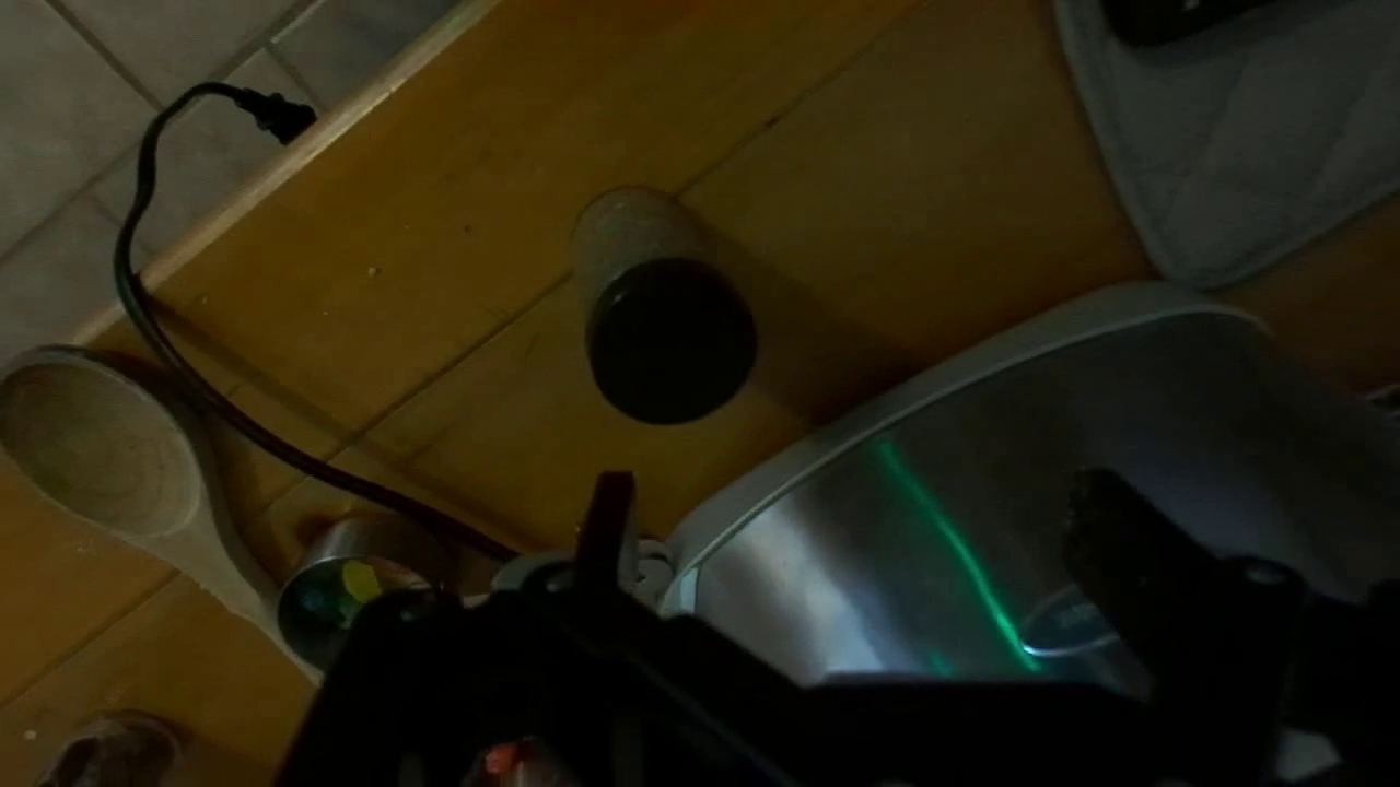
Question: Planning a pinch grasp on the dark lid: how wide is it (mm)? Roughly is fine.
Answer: I'd estimate 44 mm.

